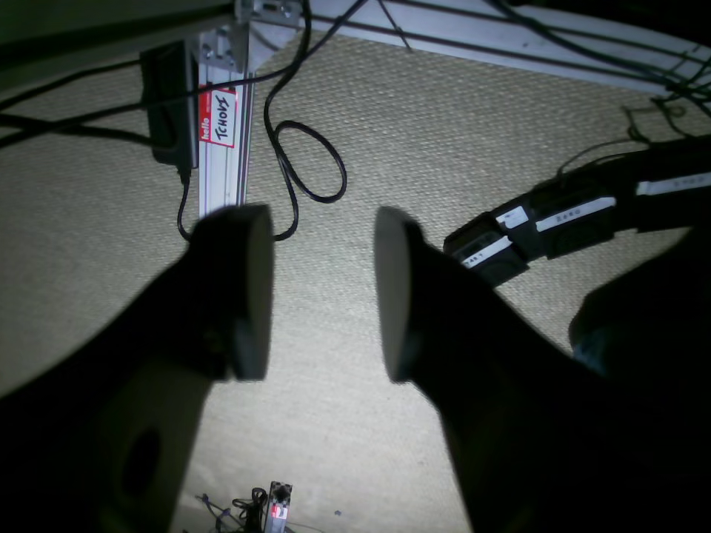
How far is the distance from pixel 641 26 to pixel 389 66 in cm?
27.0

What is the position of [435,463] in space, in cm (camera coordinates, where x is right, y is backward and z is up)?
(22.0, -113.9, -54.3)

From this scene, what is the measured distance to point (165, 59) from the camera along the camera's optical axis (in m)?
0.487

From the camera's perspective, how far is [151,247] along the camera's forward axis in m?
0.768

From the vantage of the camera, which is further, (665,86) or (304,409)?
(304,409)

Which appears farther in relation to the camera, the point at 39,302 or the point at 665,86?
the point at 39,302

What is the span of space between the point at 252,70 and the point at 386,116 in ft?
0.630

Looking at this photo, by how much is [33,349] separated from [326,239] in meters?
0.873

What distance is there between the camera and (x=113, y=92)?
62.4 centimetres

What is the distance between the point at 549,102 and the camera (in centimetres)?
55.9

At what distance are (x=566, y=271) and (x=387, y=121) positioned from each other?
1.310 feet

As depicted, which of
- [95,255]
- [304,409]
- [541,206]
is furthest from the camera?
[304,409]

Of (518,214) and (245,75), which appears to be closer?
(245,75)

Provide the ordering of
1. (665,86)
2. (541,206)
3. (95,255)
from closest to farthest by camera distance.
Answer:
(665,86), (541,206), (95,255)

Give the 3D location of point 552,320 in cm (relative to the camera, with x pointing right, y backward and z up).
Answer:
(36.6, -79.1, -10.2)

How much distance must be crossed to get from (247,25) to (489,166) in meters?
0.381

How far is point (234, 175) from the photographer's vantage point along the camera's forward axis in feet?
1.938

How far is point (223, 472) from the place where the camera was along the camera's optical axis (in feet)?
4.268

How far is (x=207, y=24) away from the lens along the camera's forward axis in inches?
14.05

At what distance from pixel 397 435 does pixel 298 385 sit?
30.6 cm

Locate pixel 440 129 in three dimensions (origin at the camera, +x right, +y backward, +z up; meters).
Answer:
(0.119, -0.590, 0.195)

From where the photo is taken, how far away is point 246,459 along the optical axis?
1.232m

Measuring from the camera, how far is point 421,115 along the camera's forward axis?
57.9cm
